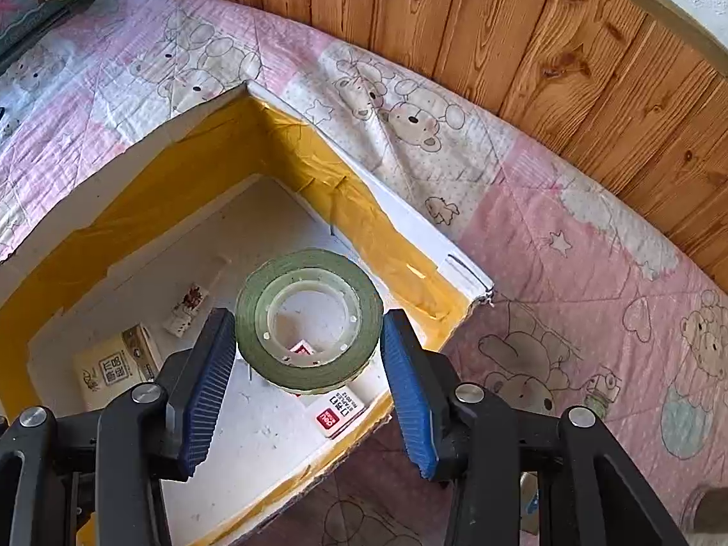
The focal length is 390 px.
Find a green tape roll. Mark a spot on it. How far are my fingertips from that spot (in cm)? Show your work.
Where the fingertips would meet: pixel (310, 325), depth ~ 12.9 cm
Green tape roll: pixel (312, 269), depth ~ 13.0 cm
Ahead = object depth - fingertip depth = 13.0 - 12.9 = 0.1 cm
Right of the fingertips ~ 0.1 cm
Down from the fingertips ~ -1.9 cm
Straight-line distance = sqrt(ahead**2 + right**2 + down**2) = sqrt(0.1**2 + 0.1**2 + (-1.9)**2) = 1.9 cm
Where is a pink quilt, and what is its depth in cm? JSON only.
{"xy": [603, 318], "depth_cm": 29.3}
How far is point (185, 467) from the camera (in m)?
0.064
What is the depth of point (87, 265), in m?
0.282
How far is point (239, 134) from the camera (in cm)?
31.0
